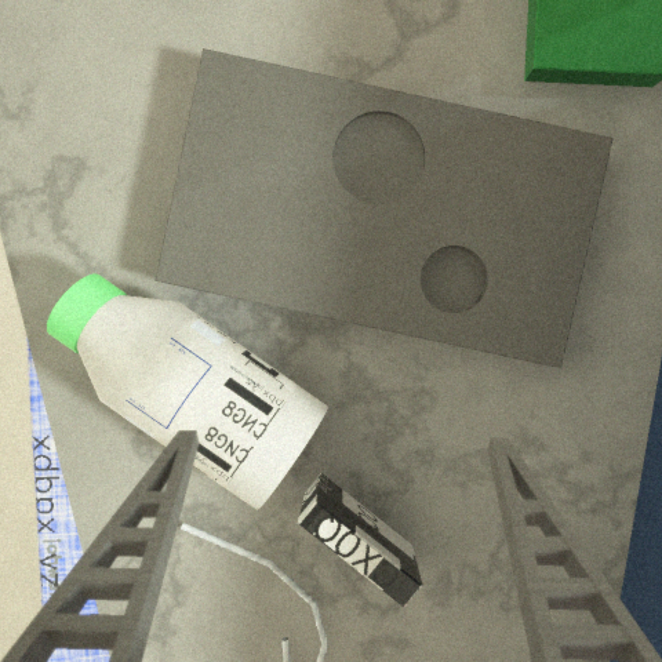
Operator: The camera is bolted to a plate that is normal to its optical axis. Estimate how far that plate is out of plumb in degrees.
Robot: 87
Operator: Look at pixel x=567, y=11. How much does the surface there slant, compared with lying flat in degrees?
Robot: 0
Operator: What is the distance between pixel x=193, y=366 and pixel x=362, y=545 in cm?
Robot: 9.2
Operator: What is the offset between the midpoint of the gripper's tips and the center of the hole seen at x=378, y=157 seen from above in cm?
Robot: 9.4
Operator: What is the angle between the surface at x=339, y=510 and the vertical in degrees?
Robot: 1
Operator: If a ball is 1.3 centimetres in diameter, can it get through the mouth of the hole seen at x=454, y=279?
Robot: Yes
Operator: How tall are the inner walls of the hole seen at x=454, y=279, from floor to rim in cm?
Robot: 0.8
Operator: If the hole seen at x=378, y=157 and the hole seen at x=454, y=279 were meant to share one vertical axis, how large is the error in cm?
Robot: 5.8
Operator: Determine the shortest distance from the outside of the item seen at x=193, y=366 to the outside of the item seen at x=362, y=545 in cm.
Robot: 1.5
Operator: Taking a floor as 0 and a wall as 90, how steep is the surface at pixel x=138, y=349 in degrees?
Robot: 14
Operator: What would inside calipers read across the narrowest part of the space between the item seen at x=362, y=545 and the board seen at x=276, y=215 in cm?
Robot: 6.8
